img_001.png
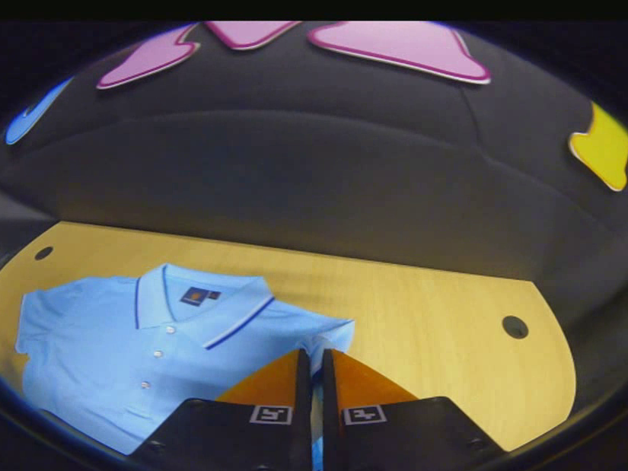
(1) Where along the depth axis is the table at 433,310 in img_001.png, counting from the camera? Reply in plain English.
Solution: The distance between the lens and the table at 433,310 in img_001.png is 27.2 centimeters.
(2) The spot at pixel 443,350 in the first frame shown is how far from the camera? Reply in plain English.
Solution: The estimated depth of the spot at pixel 443,350 in the first frame shown from the camera is 21.1 centimeters.
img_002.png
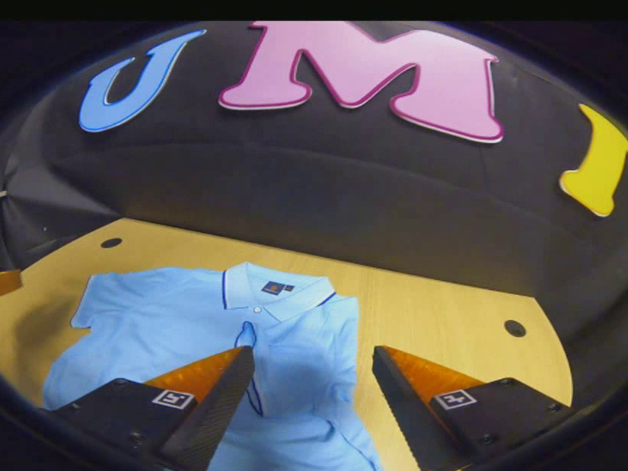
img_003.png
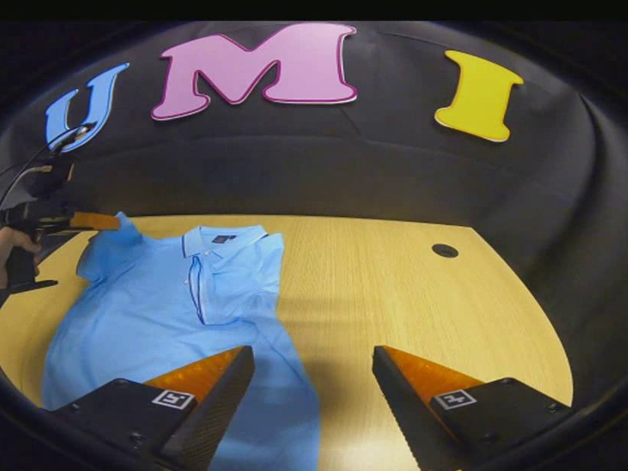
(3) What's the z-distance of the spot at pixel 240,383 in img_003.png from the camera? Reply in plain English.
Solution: The spot at pixel 240,383 in img_003.png has a depth from the camera of 9.8 centimeters.
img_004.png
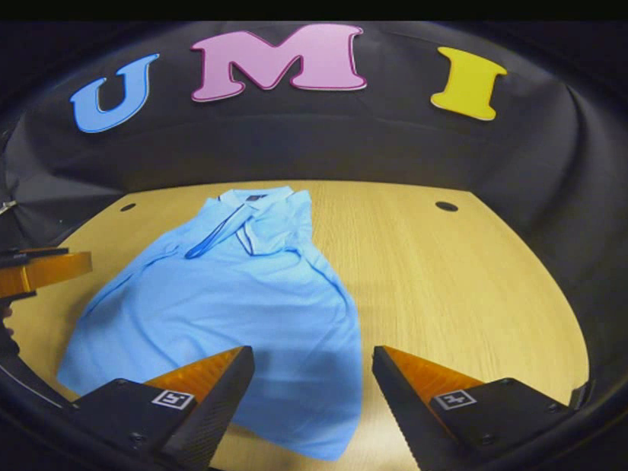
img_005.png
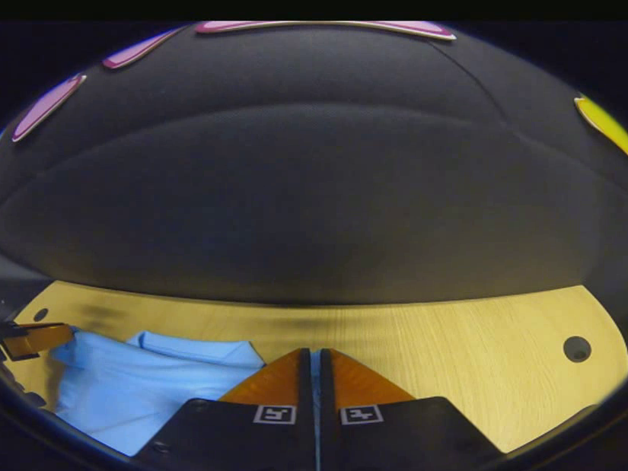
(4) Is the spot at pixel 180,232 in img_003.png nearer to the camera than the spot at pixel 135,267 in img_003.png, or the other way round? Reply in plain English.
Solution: Out of the spot at pixel 135,267 in img_003.png and the spot at pixel 180,232 in img_003.png, closest to the camera is the spot at pixel 135,267 in img_003.png.
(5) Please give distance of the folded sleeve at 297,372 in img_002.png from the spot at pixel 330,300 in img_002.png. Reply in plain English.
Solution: The distance separating the folded sleeve at 297,372 in img_002.png and the spot at pixel 330,300 in img_002.png is roughly 14.1 centimeters.
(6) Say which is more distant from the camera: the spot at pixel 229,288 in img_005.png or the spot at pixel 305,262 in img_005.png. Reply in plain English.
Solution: Of the spot at pixel 229,288 in img_005.png and the spot at pixel 305,262 in img_005.png, the more distant from the viewpoint is the spot at pixel 229,288 in img_005.png.
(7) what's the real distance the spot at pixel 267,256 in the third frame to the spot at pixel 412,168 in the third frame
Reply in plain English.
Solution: The distance of the spot at pixel 267,256 in the third frame from the spot at pixel 412,168 in the third frame is about 35.7 centimeters.
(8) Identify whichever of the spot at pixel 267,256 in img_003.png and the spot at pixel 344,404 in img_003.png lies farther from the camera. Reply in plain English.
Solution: For the spot at pixel 267,256 in img_003.png versus the spot at pixel 344,404 in img_003.png, the deeper object is the spot at pixel 267,256 in img_003.png.
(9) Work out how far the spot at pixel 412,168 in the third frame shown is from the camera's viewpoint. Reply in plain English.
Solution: The camera is separated from the spot at pixel 412,168 in the third frame shown by 43.5 centimeters.
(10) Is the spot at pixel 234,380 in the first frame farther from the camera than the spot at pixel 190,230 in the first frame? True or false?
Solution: False
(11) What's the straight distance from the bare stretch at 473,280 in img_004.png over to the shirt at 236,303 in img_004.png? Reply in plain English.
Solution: The estimated distance from the shirt at 236,303 in img_004.png to the bare stretch at 473,280 in img_004.png is 35.4 centimeters.
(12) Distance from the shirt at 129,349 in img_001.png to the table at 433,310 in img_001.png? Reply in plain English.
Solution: A straight line from the table at 433,310 in img_001.png to the shirt at 129,349 in img_001.png would be 39.4 centimeters long.
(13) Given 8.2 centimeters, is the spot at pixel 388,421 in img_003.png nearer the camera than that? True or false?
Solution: False
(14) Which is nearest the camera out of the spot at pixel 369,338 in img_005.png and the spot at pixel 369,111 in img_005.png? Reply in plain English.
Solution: Between the spot at pixel 369,338 in img_005.png and the spot at pixel 369,111 in img_005.png, the one closer to the camera is the spot at pixel 369,111 in img_005.png.
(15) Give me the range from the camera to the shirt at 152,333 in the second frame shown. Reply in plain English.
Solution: Looking through the camera, the shirt at 152,333 in the second frame shown is about 21.9 centimeters away.
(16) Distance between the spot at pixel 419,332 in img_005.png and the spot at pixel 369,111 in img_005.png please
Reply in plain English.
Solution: The spot at pixel 419,332 in img_005.png and the spot at pixel 369,111 in img_005.png sit about 23.7 centimeters from each other.
